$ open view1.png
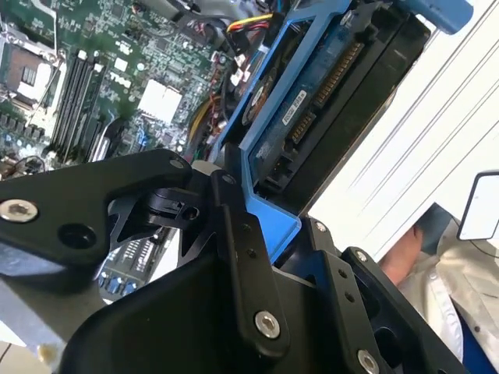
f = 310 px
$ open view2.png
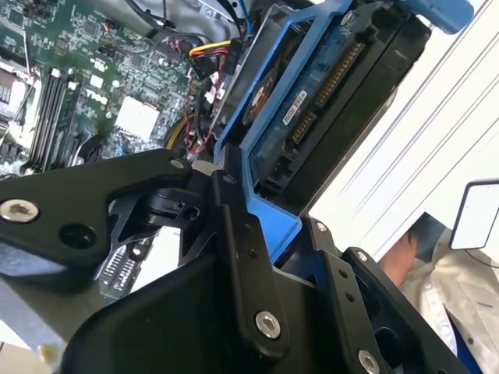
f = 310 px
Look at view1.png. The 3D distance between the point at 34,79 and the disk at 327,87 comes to 408 millimeters.
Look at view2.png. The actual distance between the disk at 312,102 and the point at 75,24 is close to 346 millimeters.
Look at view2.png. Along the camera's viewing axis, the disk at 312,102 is 120 millimeters out.
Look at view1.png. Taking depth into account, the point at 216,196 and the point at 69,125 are 389 millimeters apart.
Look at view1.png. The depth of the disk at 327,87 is 118 millimeters.
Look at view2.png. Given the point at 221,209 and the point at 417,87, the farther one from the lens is the point at 417,87.
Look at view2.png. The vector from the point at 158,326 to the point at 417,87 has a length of 441 millimeters.
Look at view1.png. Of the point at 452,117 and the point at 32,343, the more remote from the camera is the point at 452,117.
